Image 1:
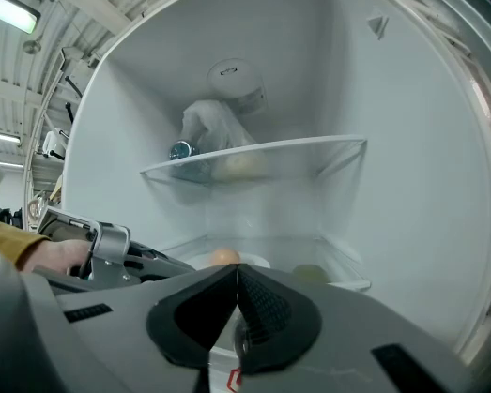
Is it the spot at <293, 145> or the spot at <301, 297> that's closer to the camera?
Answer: The spot at <301, 297>.
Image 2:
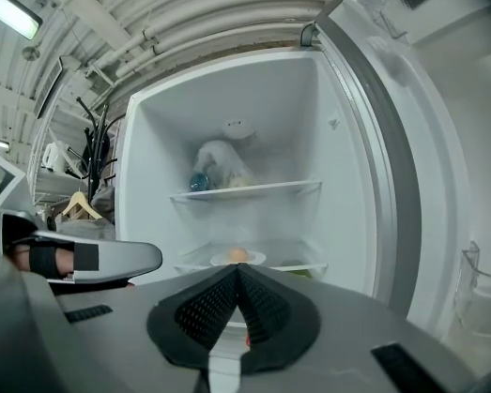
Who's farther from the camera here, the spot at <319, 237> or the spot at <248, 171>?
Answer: The spot at <248, 171>.
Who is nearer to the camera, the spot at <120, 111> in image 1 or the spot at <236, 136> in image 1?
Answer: The spot at <120, 111> in image 1.
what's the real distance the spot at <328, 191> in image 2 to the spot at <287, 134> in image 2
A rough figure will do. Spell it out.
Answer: Twenty-eight centimetres.
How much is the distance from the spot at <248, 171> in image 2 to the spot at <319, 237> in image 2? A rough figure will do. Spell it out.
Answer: Thirty-three centimetres.
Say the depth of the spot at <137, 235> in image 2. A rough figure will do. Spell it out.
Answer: Twenty-five centimetres.
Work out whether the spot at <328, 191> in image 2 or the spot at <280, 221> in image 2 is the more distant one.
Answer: The spot at <280, 221> in image 2.
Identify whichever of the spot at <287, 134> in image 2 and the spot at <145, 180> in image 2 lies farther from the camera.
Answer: The spot at <287, 134> in image 2.
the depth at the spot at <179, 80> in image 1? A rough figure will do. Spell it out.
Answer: Twenty-six centimetres.
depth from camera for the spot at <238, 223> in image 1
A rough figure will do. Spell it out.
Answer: Forty-nine centimetres.
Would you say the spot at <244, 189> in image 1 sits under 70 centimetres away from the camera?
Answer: Yep.
